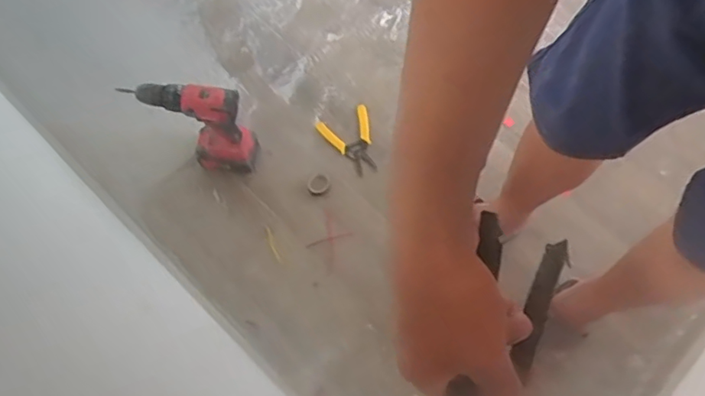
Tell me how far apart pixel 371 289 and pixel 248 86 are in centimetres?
51.5

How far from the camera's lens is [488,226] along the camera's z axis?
0.312 meters

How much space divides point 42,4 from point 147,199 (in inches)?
24.12

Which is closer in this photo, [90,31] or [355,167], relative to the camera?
[355,167]

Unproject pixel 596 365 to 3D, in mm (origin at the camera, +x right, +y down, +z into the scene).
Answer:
(448, 307, 1032)

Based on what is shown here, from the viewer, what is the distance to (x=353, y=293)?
1.071 metres

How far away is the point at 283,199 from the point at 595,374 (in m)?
0.674

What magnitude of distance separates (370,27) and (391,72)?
0.147 m

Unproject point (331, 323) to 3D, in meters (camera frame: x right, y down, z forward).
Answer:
(-0.039, 0.235, 1.049)

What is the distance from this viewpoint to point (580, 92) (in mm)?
583

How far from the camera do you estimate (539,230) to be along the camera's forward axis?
1.119 m

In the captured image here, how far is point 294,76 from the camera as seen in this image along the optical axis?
48.36 inches

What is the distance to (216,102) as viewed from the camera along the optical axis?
94.4 cm

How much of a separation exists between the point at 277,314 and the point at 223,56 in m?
0.589

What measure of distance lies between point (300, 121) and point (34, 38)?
699 millimetres

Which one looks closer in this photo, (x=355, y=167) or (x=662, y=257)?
(x=662, y=257)

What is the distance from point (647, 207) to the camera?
3.641ft

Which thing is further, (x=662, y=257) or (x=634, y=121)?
(x=662, y=257)

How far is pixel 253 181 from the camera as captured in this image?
114.9cm

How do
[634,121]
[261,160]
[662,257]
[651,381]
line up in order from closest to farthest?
[634,121] → [662,257] → [651,381] → [261,160]

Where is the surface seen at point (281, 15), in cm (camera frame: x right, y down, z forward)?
(-16.2, -41.4, 127.6)

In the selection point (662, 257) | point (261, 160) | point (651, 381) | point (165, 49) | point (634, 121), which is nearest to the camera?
point (634, 121)

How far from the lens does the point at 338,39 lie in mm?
1249
